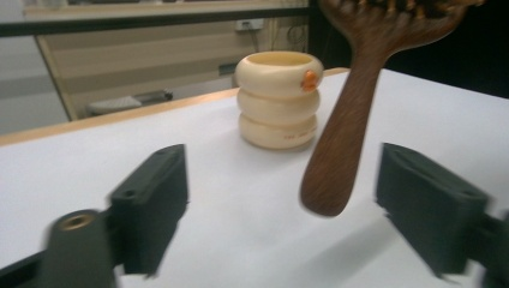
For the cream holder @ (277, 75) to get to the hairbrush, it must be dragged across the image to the right.
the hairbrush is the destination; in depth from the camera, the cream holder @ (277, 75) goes closer
